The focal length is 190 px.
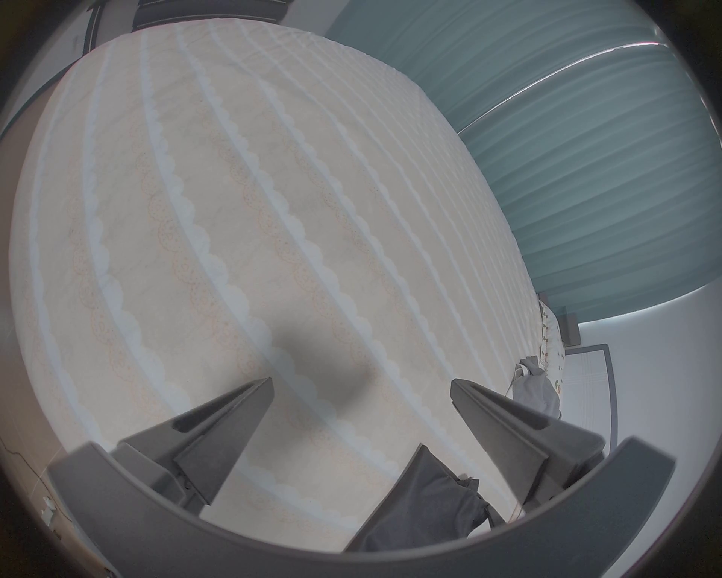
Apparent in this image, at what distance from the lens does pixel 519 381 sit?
400mm

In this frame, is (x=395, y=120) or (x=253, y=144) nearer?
(x=253, y=144)

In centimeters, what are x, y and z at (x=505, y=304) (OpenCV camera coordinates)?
(42.0, 4.3, 48.4)

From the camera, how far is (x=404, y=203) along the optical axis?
28.2 cm

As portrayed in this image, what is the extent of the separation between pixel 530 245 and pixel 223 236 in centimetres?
167.8

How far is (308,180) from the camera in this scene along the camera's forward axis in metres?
0.190

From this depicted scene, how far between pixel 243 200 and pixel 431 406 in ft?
1.011

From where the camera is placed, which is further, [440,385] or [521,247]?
[521,247]

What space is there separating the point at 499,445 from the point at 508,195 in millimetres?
1558

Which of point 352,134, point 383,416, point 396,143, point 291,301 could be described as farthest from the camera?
point 396,143

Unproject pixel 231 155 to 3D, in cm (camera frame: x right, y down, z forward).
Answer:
(-12.6, -13.0, 14.5)

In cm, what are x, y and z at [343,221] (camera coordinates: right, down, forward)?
(-1.9, -7.3, 20.4)

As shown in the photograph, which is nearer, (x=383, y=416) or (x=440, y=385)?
(x=383, y=416)

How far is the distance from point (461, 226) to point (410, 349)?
12.86 inches

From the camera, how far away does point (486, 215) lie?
1.917 feet

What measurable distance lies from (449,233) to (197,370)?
0.409m

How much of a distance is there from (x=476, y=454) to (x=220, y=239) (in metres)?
0.500

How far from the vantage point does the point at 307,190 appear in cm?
18.6

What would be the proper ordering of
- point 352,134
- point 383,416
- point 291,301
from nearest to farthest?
point 291,301 < point 383,416 < point 352,134

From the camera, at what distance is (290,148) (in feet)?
0.610

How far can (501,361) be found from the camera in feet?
1.268

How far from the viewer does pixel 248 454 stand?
4.11 inches

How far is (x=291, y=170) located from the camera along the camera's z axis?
181 mm
